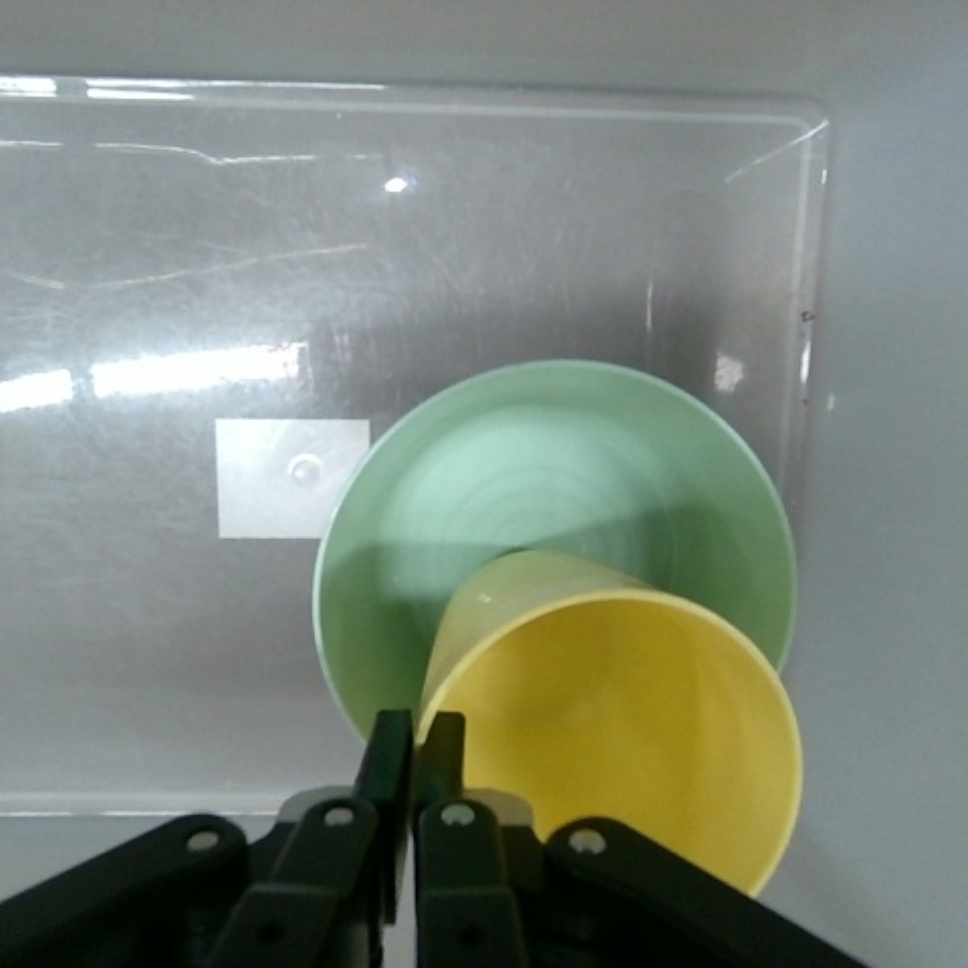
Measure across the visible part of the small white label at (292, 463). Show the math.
Physical size ~ 3.5 cm
Edge pixels: (292, 420), (292, 537)
Size in the image = 537 - 420 = 117 px
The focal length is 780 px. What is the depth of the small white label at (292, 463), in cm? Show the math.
Distance = focal length * physical size / size in the image = 780 * 3.5 / 117 = 23.3 cm
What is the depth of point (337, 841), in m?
0.111
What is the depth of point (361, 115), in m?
0.216
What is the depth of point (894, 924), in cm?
19.5
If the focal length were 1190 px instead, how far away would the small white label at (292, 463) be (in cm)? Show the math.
Distance = focal length * physical size / size in the image = 1190 * 3.5 / 117 = 35.6 cm
